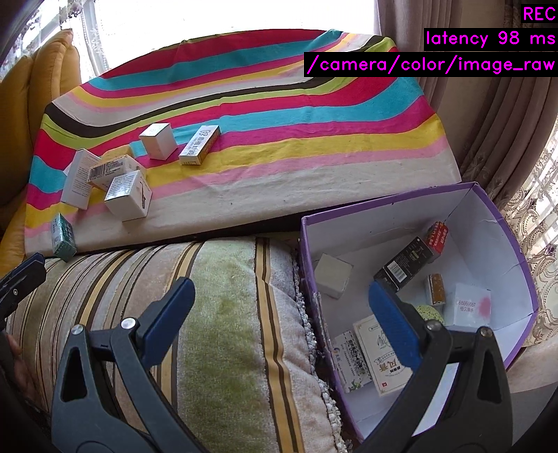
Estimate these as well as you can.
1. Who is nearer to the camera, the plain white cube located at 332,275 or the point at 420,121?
the plain white cube located at 332,275
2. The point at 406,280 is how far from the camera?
22.9 cm
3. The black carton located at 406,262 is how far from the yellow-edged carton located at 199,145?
31.2 cm
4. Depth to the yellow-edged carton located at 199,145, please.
25.8 cm
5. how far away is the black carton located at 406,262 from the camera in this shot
24.2 cm
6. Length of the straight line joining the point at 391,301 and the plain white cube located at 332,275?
16.6 cm
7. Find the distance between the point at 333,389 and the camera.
11.3 cm
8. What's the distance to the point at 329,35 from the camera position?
47.3 cm
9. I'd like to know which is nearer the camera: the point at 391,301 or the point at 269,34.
the point at 391,301
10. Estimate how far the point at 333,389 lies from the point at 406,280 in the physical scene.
17.1 cm
